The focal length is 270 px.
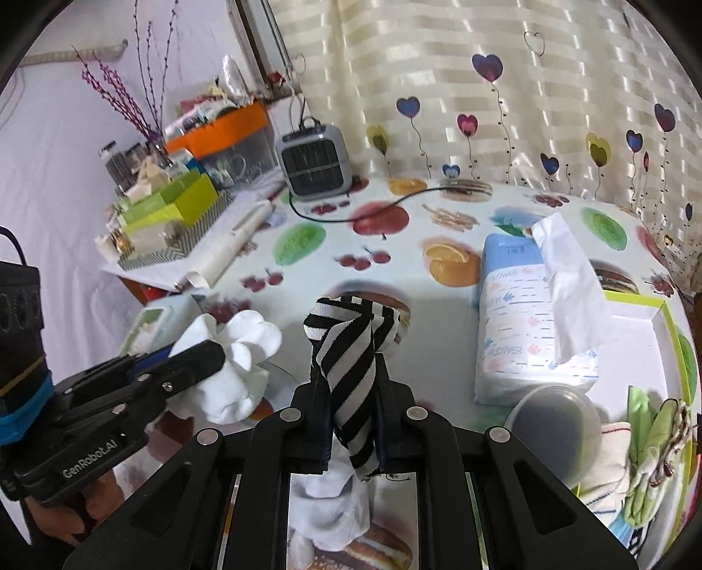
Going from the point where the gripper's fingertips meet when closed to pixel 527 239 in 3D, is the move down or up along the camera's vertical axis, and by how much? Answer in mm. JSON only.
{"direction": "up", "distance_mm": 84}

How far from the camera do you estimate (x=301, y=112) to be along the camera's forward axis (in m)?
0.533

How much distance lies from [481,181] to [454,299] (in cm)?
28.5

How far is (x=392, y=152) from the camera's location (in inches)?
20.61

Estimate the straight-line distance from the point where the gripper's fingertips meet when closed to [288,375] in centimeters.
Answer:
13.6

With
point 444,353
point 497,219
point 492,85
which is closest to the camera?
point 444,353

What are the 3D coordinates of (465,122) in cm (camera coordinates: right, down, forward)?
(23.1, -34.0, 42.1)

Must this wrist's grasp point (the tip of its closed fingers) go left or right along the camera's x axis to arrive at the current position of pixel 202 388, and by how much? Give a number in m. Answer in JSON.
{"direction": "left", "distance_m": 0.085}

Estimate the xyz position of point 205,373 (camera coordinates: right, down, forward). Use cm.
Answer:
(-7.9, 4.4, 12.9)

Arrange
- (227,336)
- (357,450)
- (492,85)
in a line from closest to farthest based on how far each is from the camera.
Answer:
(357,450) → (227,336) → (492,85)

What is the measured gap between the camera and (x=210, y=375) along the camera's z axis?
0.436ft

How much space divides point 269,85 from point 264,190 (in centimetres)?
31.6

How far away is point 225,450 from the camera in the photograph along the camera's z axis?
65 mm

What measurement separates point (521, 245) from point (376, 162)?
455 mm

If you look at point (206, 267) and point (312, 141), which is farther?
point (312, 141)

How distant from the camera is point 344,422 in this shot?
0.080m

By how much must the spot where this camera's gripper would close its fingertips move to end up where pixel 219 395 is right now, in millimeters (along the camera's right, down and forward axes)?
(-76, 22, 7)

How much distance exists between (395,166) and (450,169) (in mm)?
124

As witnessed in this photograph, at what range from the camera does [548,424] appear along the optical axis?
0.361 ft

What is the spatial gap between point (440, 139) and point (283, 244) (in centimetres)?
37.4

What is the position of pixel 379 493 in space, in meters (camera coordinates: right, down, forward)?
(0.022, 0.145, 0.157)

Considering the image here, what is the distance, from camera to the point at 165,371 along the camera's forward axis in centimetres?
10.9

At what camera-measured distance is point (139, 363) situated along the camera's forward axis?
0.404 ft

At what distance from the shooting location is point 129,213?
50.0 cm

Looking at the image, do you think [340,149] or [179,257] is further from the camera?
[179,257]

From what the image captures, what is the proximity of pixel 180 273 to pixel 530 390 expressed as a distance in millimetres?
546

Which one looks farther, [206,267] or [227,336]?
[206,267]
